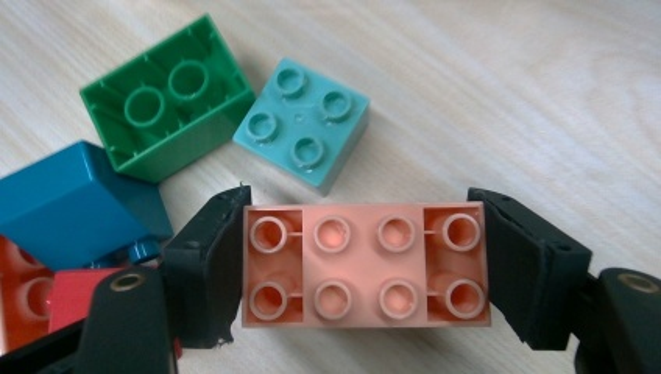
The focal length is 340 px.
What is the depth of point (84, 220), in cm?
9.7
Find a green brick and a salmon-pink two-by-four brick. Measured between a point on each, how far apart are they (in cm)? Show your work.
Green brick: pixel (167, 96), depth ~ 10.8 cm
Salmon-pink two-by-four brick: pixel (367, 270), depth ~ 8.0 cm
Offset across the image ~ 7.8 cm
Depth offset = 10.8 - 8.0 = 2.8 cm
Total distance = sqrt(offset across the image**2 + depth offset**2) = sqrt(7.8**2 + 2.8**2) = 8.3 cm
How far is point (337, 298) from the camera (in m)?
0.08
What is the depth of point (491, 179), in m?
0.11
